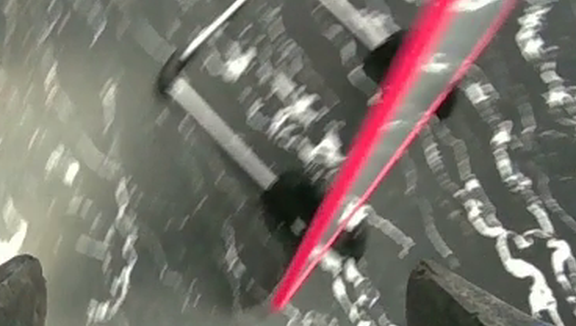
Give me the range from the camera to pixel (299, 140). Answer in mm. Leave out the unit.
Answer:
456
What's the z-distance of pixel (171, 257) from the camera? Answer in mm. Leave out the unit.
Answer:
388
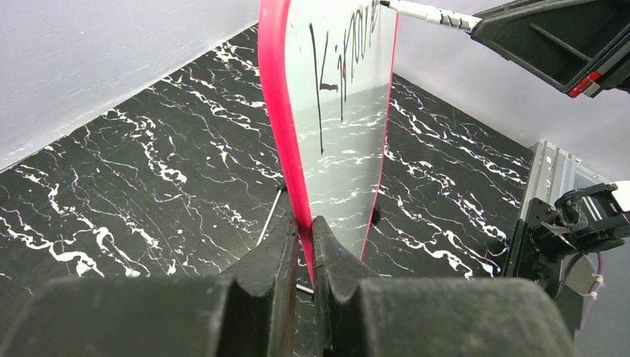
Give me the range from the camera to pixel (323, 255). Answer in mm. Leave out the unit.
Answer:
93
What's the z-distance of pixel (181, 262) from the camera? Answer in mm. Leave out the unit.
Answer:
434
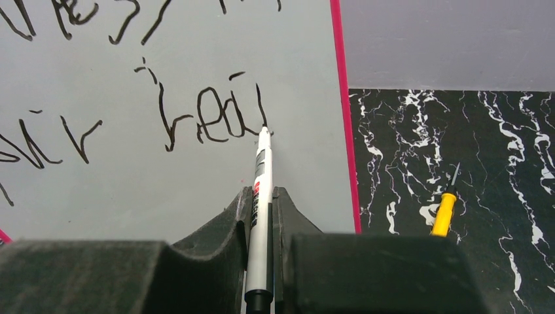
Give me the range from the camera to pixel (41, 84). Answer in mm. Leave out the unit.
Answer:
176
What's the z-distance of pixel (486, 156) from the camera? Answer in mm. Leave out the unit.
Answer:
451
